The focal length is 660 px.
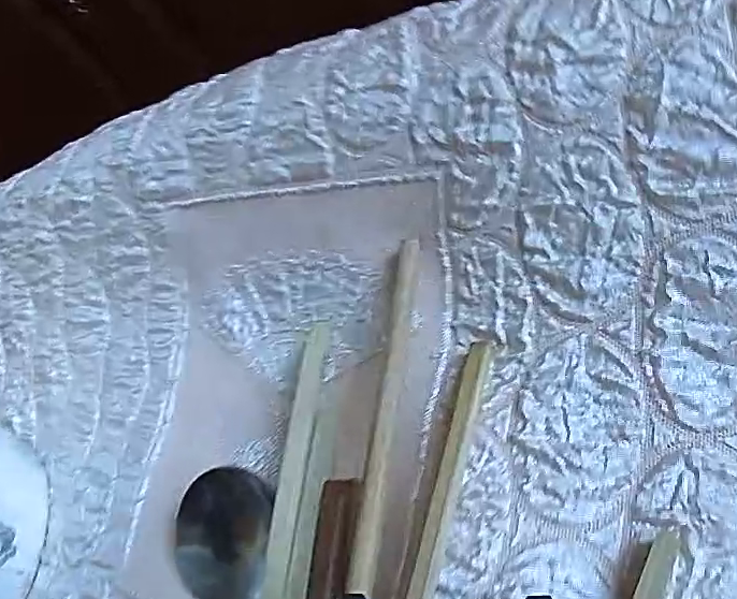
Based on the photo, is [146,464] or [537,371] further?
[146,464]

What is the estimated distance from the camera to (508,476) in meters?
0.142

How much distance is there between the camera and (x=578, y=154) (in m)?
0.148

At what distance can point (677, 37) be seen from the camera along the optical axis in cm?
13.5

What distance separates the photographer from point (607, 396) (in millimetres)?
139

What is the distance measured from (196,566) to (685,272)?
0.482ft

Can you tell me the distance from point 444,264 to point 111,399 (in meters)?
0.136

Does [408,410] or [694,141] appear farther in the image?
[408,410]

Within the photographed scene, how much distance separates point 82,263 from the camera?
25.1 centimetres

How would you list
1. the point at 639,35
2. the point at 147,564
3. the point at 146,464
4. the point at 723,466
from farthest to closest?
the point at 146,464, the point at 147,564, the point at 639,35, the point at 723,466

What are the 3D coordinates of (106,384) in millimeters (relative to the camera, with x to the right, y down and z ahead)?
(-99, 28, 235)

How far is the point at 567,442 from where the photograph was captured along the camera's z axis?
0.454ft

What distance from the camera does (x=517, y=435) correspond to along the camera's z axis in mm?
145

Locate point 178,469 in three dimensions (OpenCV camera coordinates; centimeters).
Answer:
(-5.9, 5.0, 19.4)

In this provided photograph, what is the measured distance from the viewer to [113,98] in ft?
2.781

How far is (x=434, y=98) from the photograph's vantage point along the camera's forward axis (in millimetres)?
167

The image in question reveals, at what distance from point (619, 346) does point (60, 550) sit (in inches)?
7.75

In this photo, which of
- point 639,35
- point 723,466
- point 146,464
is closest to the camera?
point 723,466

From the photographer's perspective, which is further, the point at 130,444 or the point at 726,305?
the point at 130,444

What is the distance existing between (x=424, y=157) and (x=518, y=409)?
0.227ft

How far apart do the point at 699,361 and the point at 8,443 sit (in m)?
0.242

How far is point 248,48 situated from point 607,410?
74.7cm

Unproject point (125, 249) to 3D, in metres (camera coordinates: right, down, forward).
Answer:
(-0.090, -0.022, 0.236)
